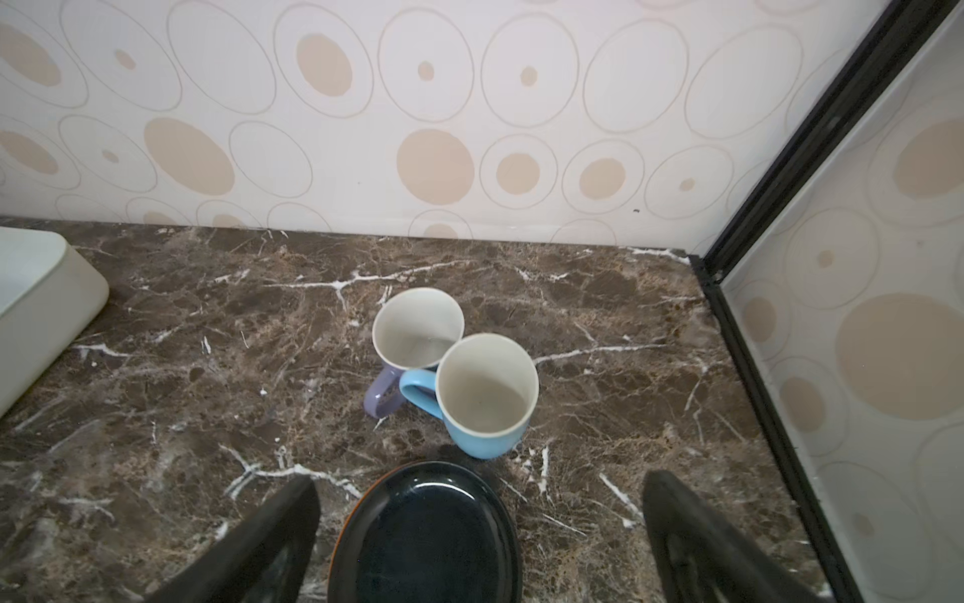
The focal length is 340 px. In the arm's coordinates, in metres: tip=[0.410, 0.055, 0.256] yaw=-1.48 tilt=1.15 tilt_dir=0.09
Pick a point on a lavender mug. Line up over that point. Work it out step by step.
Lavender mug: pixel (419, 323)
Spot straight below the gripper: (478, 559)
Offset right in the image: about -0.065 m
Offset up in the image: about 0.196 m
Image right, in the arm's axes = (cos(yaw), sin(yaw)) = (cos(-1.48), sin(-1.48)) = (0.091, -0.996)
Image up, in the arm's axes = (-sin(yaw), cos(yaw)) = (0.996, 0.091)
Move = offset right * image right + offset up * image up = -0.065 * (0.091, -0.996) + 0.196 * (0.996, 0.091) = (0.189, 0.083) m
Target = tip + move = (0.410, 0.055) + (0.189, 0.083) = (0.599, 0.138) m
Length of the move = sqrt(0.189^2 + 0.083^2) = 0.206 m
Lined up to begin with (within 0.02 m)? 0.206 >= 0.02, so no
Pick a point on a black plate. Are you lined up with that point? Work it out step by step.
Black plate: pixel (427, 545)
Spot straight below the gripper: (478, 559)
Offset right in the image: about -0.044 m
Offset up in the image: about 0.009 m
Image right, in the arm's axes = (cos(yaw), sin(yaw)) = (cos(-1.48), sin(-1.48)) = (0.091, -0.996)
Image up, in the arm's axes = (-sin(yaw), cos(yaw)) = (0.996, 0.091)
Move = offset right * image right + offset up * image up = -0.044 * (0.091, -0.996) + 0.009 * (0.996, 0.091) = (0.005, 0.045) m
Target = tip + move = (0.410, 0.055) + (0.005, 0.045) = (0.415, 0.100) m
Length of the move = sqrt(0.005^2 + 0.045^2) = 0.045 m
Lined up (within 0.02 m)? 0.045 >= 0.02, so no
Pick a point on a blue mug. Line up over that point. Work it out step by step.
Blue mug: pixel (470, 378)
Spot straight below the gripper: (478, 559)
Offset right in the image: about -0.008 m
Offset up in the image: about 0.129 m
Image right, in the arm's axes = (cos(yaw), sin(yaw)) = (cos(-1.48), sin(-1.48)) = (0.091, -0.996)
Image up, in the arm's axes = (-sin(yaw), cos(yaw)) = (0.996, 0.091)
Move = offset right * image right + offset up * image up = -0.008 * (0.091, -0.996) + 0.129 * (0.996, 0.091) = (0.128, 0.020) m
Target = tip + move = (0.410, 0.055) + (0.128, 0.020) = (0.538, 0.075) m
Length of the move = sqrt(0.128^2 + 0.020^2) = 0.130 m
Lined up to begin with (within 0.02 m)? 0.130 >= 0.02, so no
